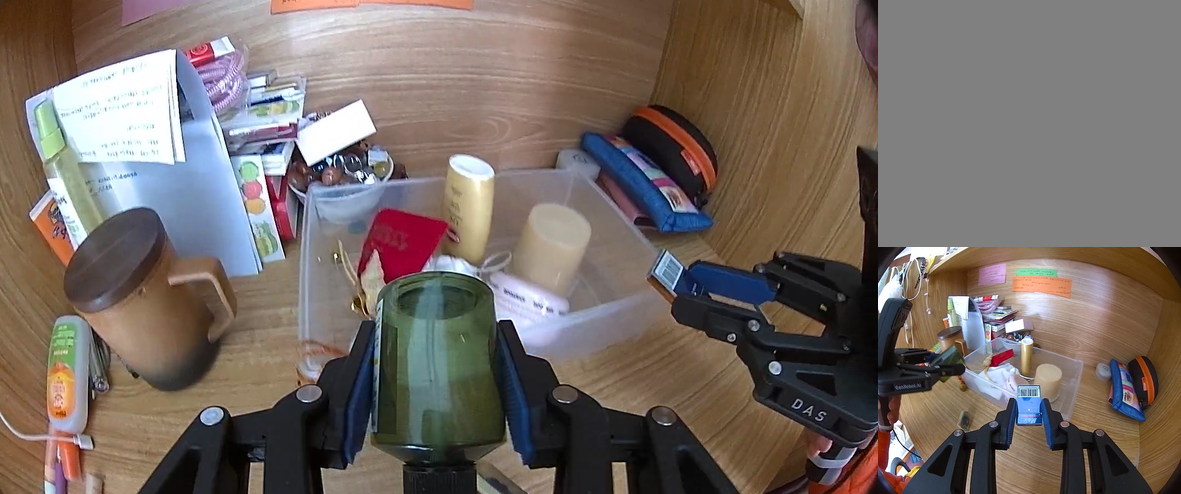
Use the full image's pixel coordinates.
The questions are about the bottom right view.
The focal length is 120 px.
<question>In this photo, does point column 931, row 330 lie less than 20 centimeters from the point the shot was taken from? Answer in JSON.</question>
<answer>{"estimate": false}</answer>
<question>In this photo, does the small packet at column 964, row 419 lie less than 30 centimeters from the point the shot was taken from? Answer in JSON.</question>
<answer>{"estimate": true}</answer>
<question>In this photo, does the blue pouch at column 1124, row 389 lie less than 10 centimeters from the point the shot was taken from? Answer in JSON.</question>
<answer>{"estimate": false}</answer>
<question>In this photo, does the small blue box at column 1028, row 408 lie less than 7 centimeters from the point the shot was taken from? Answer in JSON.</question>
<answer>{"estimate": false}</answer>
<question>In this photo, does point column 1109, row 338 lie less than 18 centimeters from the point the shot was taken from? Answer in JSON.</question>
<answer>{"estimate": false}</answer>
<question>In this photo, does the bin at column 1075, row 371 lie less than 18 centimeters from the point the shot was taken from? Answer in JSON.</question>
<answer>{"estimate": false}</answer>
